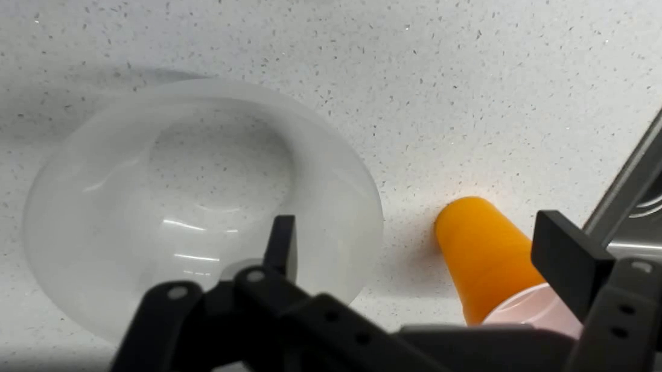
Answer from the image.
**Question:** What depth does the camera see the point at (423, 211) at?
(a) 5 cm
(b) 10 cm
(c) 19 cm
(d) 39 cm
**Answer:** d

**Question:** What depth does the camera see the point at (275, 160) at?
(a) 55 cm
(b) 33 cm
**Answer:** b

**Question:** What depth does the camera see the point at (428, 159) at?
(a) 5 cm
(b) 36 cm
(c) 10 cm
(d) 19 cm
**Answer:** b

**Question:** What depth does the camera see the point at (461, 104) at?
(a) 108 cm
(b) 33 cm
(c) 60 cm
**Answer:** b

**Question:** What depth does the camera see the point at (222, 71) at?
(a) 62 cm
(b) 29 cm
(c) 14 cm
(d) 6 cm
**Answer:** b

